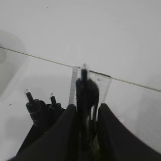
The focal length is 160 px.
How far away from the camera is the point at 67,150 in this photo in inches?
2.85

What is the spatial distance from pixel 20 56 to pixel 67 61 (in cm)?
9.2

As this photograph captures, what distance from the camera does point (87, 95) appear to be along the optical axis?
0.363ft

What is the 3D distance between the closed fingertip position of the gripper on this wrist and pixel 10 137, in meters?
0.173

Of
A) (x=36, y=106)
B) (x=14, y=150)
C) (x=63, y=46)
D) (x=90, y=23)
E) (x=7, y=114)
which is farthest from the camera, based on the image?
(x=90, y=23)

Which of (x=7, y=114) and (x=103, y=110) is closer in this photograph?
(x=103, y=110)

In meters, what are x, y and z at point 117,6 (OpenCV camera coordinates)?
(0.105, -0.211, 0.457)

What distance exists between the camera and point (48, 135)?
0.261 ft

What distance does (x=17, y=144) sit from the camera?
0.240 metres

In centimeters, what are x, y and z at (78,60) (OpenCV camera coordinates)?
(-0.3, -4.1, 33.5)

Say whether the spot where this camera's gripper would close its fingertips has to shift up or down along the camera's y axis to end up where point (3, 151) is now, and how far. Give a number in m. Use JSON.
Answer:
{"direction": "down", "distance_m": 0.075}

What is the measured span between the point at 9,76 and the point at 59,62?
9.3 cm

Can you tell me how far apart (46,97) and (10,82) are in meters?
0.070

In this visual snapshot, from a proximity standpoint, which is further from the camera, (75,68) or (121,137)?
(75,68)

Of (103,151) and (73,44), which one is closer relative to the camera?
(103,151)

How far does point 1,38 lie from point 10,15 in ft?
0.271

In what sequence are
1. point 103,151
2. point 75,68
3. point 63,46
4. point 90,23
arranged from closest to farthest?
point 103,151, point 75,68, point 63,46, point 90,23

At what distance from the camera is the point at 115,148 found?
0.220 ft

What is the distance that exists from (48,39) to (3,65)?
0.107 m

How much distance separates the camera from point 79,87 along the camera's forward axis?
110 millimetres

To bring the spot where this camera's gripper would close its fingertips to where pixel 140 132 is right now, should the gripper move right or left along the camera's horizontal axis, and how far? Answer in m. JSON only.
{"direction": "right", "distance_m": 0.088}

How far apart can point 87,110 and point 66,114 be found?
0.019 metres

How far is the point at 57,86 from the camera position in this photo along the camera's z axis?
0.975 ft

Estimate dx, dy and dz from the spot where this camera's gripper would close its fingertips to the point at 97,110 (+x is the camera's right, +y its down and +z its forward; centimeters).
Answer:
(0.7, 0.1, -0.4)

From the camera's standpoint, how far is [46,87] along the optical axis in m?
0.295

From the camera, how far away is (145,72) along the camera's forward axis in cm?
32.5

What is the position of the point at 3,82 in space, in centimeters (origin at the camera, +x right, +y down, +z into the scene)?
(-13.3, 0.3, 29.7)
